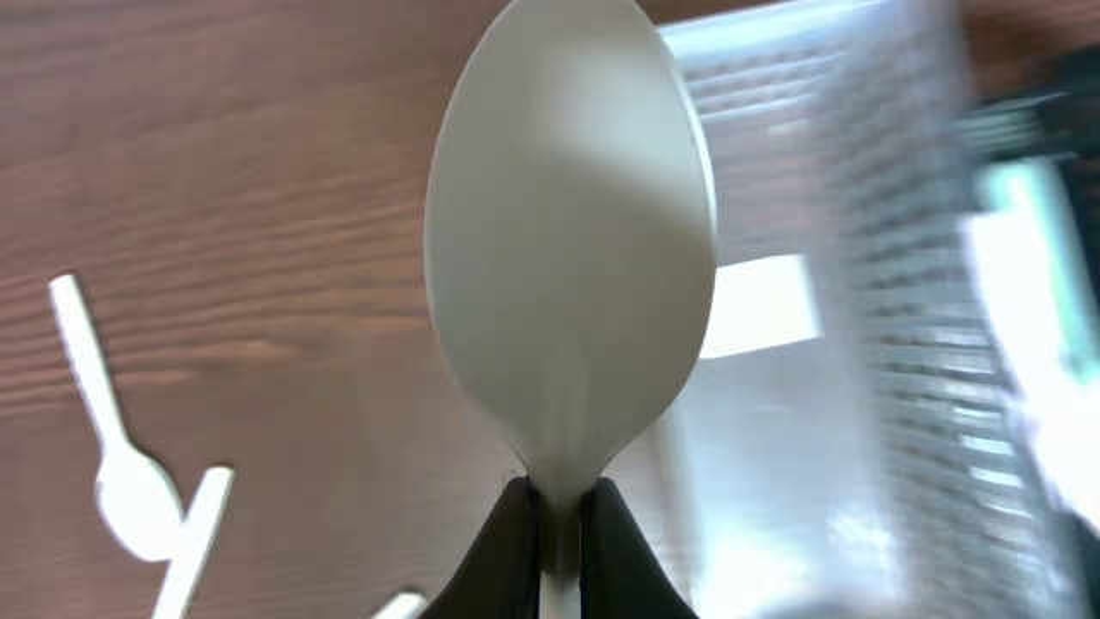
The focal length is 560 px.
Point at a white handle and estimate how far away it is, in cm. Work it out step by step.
Position in the image: (71, 312)
Opposite edges: (59, 277), (112, 442)
Apparent size = √((112 - 59)² + (442 - 277)²) = 173 px
Actual size ≈ 10.0 cm
Distance from the camera = focal length × actual size / apparent size = 560 × 10.0 / 173 = 32.4 cm
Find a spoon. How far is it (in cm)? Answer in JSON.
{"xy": [134, 490], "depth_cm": 30.7}
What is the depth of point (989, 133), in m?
0.291
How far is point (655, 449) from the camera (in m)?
0.297
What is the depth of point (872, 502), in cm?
28.9
